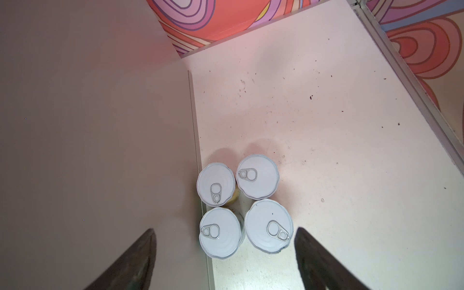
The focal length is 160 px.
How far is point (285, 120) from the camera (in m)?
0.37
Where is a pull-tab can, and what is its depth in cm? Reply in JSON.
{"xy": [221, 236], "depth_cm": 27.3}
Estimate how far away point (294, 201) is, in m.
0.31
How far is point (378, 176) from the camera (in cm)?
28.8
